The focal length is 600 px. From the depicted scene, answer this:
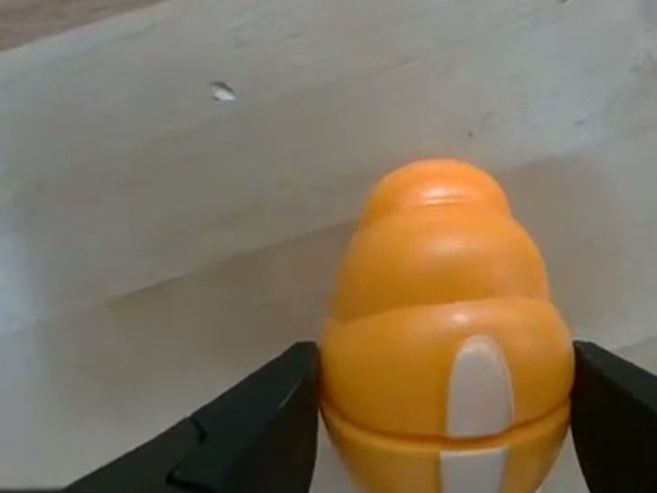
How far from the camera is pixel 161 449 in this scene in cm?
6.7

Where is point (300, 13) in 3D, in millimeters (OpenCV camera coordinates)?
(-4, -39, 103)

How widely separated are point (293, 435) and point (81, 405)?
0.176 ft

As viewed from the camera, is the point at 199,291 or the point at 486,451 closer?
the point at 486,451

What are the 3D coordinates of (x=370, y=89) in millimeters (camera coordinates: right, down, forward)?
(8, -28, 106)

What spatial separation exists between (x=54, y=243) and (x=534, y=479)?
92mm

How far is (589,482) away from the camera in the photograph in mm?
90

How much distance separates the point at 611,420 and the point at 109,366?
0.09 m

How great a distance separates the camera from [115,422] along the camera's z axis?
120 mm

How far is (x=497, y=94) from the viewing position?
10.7 centimetres

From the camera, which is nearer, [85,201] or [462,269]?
[462,269]

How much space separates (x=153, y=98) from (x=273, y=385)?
5.3cm

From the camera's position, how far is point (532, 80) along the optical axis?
10.6cm

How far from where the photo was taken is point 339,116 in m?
0.11

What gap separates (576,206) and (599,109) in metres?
0.02

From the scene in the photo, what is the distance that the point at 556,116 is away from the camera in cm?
10.8

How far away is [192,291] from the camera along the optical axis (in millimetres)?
114

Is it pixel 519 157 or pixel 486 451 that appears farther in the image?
pixel 519 157

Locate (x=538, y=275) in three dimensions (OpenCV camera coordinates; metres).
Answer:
(0.034, 0.005, 0.094)

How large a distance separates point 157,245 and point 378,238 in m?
0.04

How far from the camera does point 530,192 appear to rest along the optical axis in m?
0.11
